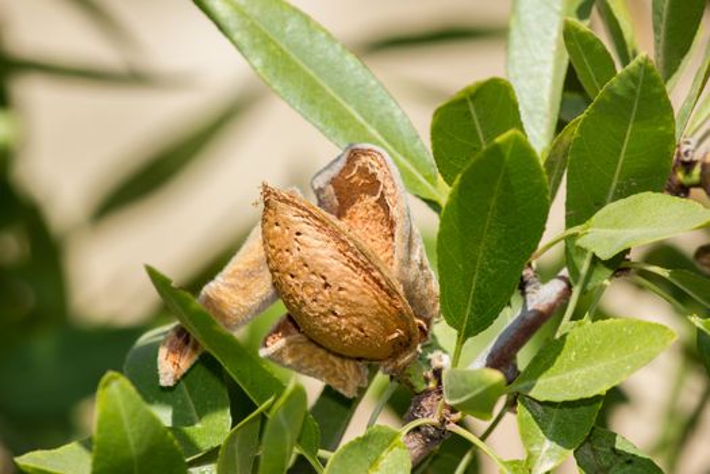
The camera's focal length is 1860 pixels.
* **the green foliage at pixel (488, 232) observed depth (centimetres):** 27
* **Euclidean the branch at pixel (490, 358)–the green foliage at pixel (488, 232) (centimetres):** 3
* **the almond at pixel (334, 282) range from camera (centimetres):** 27
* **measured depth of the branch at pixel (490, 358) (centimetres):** 29
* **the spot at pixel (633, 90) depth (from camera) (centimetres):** 28
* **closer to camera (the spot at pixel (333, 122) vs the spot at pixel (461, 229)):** spot at pixel (461, 229)
